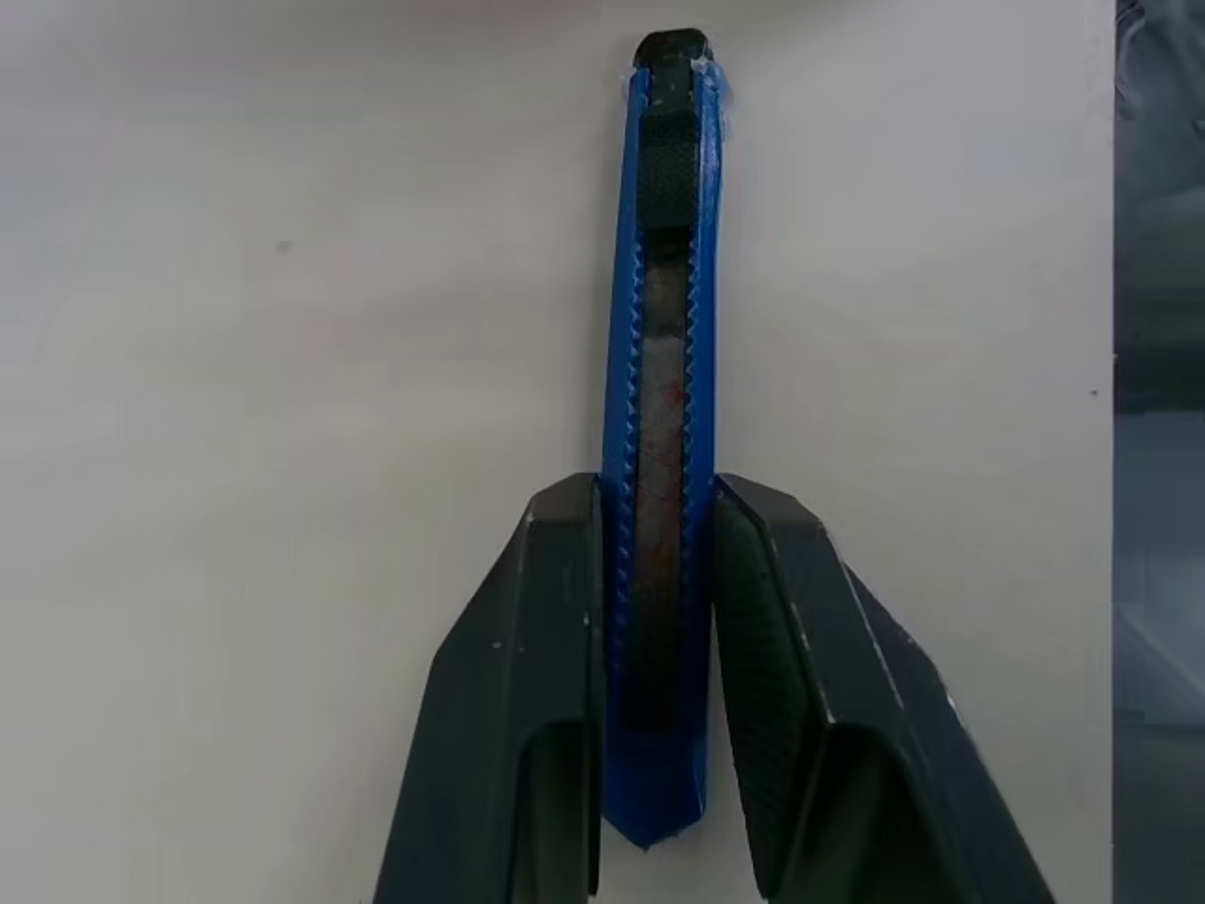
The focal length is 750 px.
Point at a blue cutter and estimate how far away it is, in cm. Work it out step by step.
Position in the image: (658, 356)
Edge pixels: (602, 437), (713, 439)
Apparent size = sqrt((713 - 602)^2 + (439 - 437)^2) = 111 px
Physical size: about 1.5 cm
Depth = focal length * physical size / apparent size = 750 * 1.5 / 111 = 10.1 cm
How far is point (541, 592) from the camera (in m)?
0.07
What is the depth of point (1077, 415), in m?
0.10
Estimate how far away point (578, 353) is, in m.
0.11
